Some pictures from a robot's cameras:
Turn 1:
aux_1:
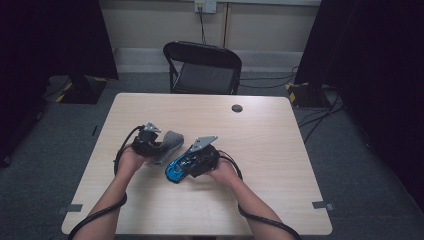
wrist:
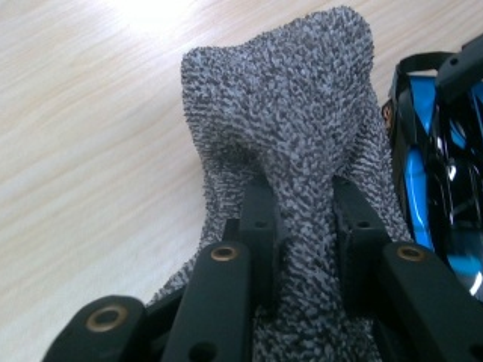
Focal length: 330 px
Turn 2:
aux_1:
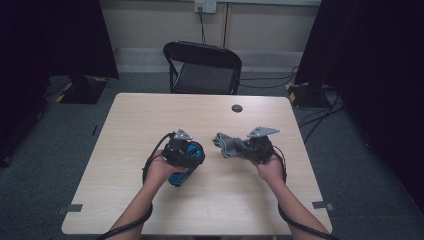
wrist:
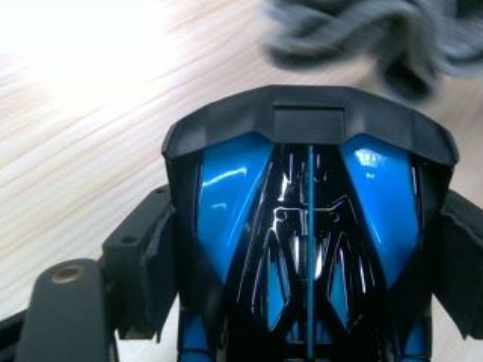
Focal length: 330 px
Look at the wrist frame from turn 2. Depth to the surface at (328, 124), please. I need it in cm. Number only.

6.9

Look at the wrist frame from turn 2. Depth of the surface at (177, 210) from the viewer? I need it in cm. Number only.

7.7

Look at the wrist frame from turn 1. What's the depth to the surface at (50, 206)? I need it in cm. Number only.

16.1

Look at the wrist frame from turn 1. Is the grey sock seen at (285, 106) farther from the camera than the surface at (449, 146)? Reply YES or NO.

NO

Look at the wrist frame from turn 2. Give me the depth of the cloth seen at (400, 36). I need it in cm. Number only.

14.2

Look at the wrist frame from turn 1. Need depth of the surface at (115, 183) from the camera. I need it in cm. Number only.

16.5

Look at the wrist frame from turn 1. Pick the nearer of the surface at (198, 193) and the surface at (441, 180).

surface at (441, 180)

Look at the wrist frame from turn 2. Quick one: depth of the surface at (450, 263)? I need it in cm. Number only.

6.8

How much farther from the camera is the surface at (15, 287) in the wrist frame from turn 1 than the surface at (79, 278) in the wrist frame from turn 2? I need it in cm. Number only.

8.4

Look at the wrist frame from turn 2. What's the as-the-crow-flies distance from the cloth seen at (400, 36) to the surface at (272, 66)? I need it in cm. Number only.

11.3

